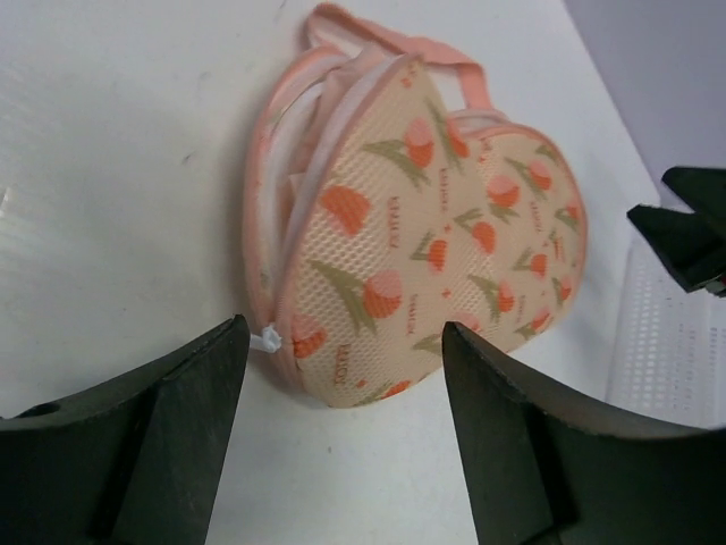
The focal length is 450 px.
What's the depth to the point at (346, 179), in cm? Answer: 17.8
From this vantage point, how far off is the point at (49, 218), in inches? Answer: 6.2
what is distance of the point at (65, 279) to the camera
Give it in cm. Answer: 15.9
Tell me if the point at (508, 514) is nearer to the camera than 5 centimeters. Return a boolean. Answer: False
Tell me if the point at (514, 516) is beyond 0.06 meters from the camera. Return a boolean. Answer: True
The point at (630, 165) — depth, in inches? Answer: 26.8
